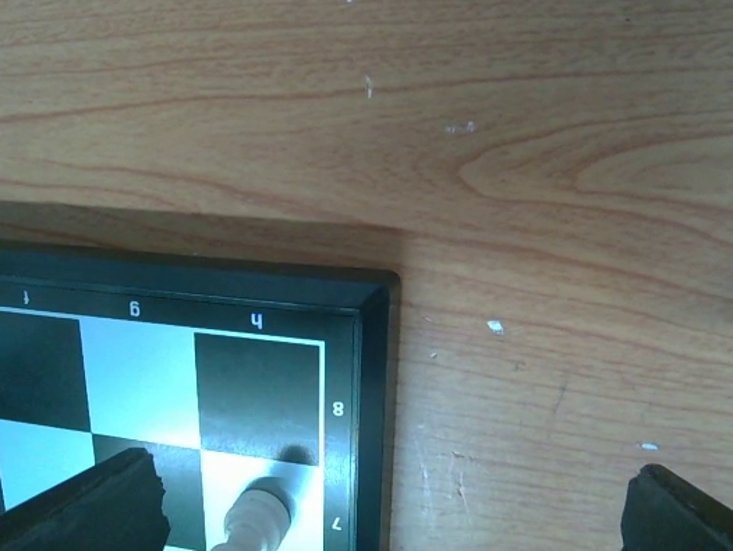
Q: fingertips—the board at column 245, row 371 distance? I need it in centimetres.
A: 5.3cm
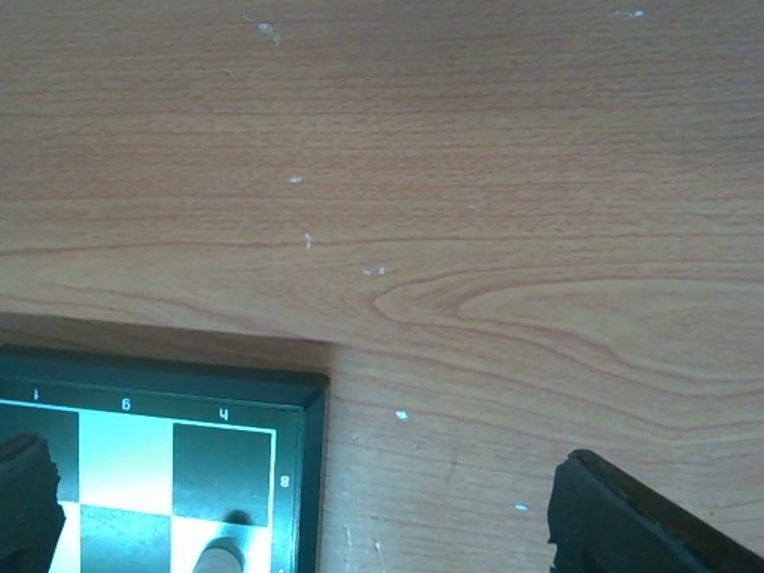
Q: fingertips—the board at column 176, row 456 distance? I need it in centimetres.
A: 10.0cm
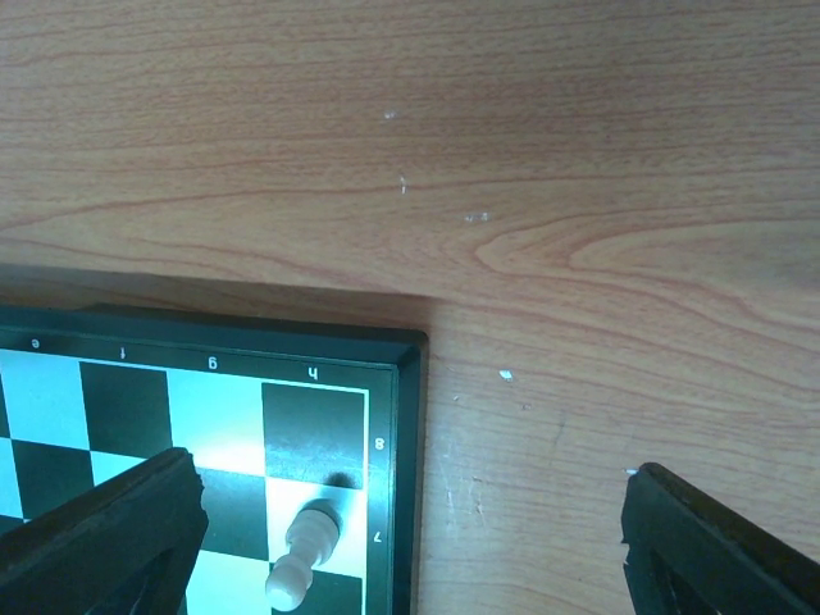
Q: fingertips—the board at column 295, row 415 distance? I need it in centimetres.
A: 6.4cm
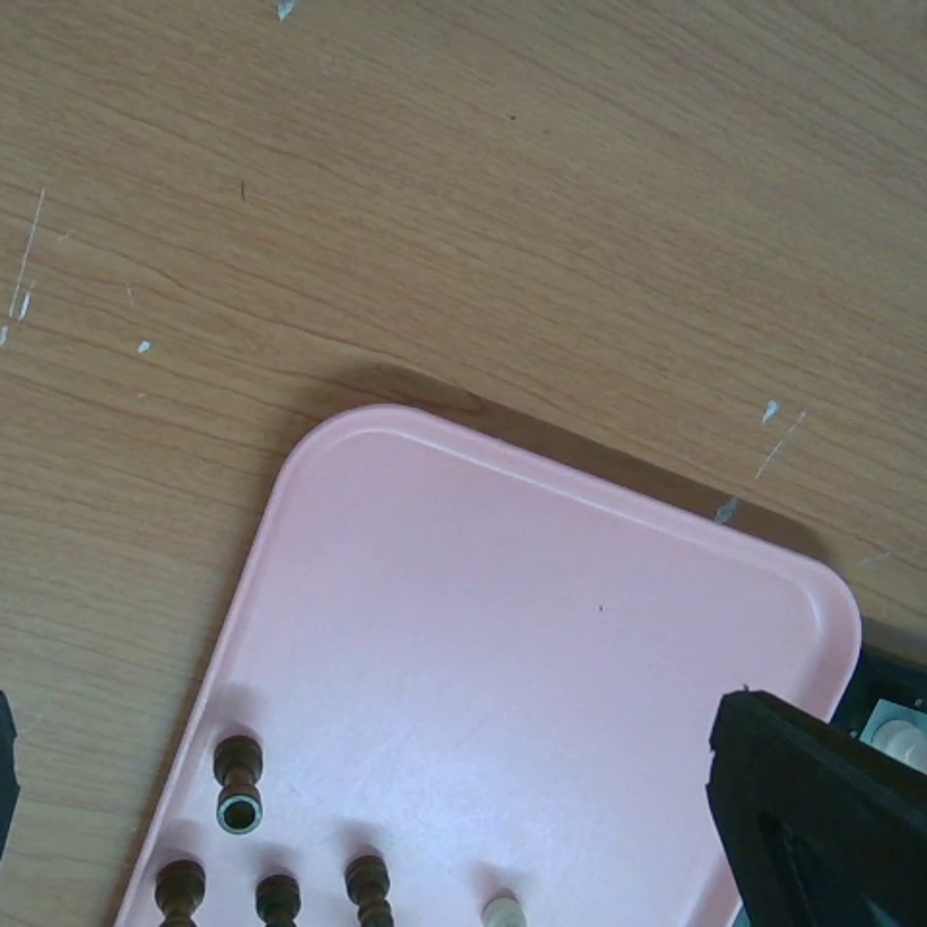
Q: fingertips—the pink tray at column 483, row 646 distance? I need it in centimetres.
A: 17.2cm
